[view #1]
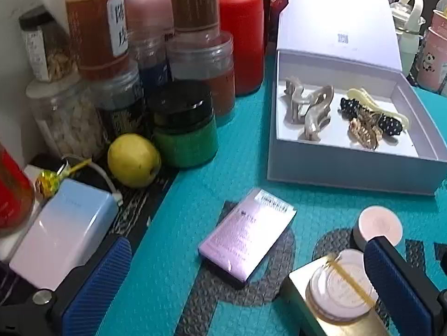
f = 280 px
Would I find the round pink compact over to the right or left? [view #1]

Right

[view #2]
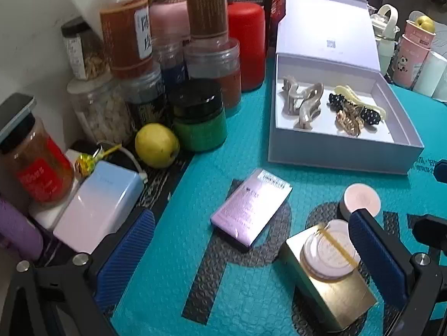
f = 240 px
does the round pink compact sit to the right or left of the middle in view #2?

Right

